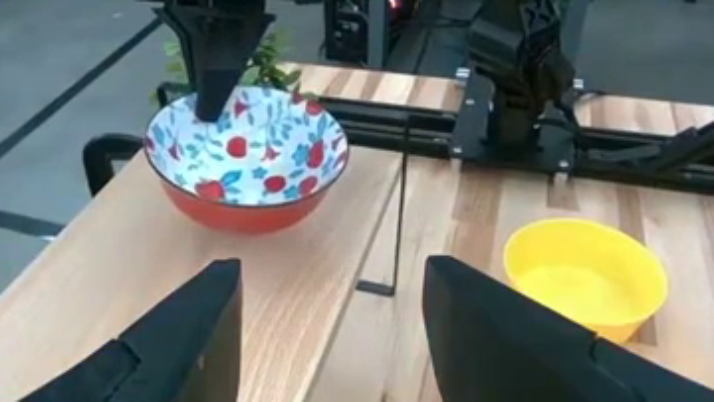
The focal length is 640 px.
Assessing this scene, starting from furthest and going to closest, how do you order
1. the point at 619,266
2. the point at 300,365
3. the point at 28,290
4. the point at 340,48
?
1. the point at 340,48
2. the point at 619,266
3. the point at 28,290
4. the point at 300,365

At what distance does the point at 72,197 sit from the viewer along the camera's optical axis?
6.556 feet

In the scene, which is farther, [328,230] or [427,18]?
[427,18]

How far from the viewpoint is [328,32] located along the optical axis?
2552mm

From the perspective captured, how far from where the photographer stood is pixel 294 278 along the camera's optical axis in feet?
1.247

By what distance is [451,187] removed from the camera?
707mm

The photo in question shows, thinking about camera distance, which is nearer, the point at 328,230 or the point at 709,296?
the point at 328,230

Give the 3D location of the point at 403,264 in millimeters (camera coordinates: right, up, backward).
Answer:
(41, -58, -610)

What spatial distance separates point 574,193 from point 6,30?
3207 mm

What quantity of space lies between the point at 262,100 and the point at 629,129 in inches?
20.71

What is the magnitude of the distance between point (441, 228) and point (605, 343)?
0.576 metres

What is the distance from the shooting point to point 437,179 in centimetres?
71.7

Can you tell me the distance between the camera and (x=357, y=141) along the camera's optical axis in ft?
2.482

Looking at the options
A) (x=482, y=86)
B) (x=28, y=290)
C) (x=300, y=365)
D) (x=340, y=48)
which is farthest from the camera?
(x=340, y=48)

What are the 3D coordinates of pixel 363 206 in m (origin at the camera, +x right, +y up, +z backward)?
(0.003, -0.004, -0.437)

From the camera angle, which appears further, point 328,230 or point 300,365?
point 328,230

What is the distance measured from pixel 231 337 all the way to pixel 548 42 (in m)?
0.597

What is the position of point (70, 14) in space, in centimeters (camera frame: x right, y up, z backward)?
(-151.0, 98.4, -319.6)

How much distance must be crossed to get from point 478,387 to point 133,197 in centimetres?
39.6

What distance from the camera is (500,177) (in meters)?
0.720

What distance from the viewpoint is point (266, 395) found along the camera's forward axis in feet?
1.031

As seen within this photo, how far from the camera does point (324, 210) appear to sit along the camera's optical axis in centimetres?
43.2

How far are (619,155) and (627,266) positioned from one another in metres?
0.189
